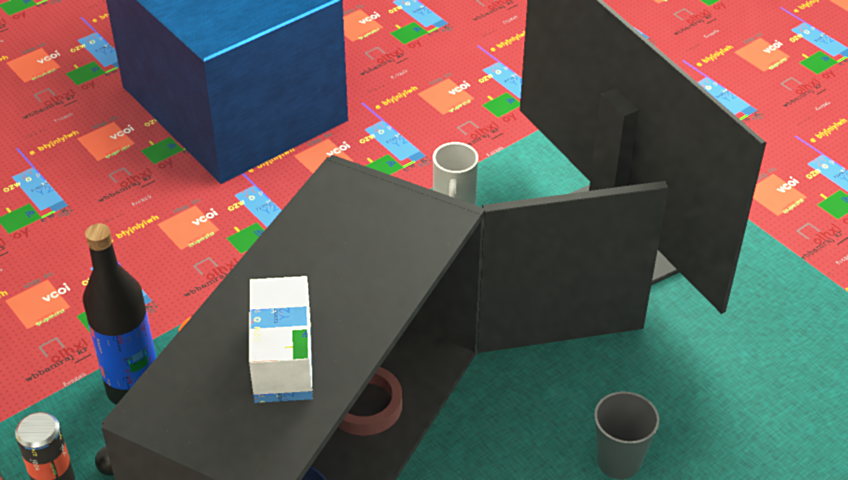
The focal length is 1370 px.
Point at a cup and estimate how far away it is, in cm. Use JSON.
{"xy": [624, 425], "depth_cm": 180.6}
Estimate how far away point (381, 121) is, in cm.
336.7
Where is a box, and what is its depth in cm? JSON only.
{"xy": [280, 340], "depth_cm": 149.6}
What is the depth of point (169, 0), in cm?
309.3
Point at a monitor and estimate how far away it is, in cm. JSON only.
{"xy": [643, 133], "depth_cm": 189.8}
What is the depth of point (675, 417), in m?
1.863
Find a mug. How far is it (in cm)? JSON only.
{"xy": [456, 171], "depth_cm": 207.1}
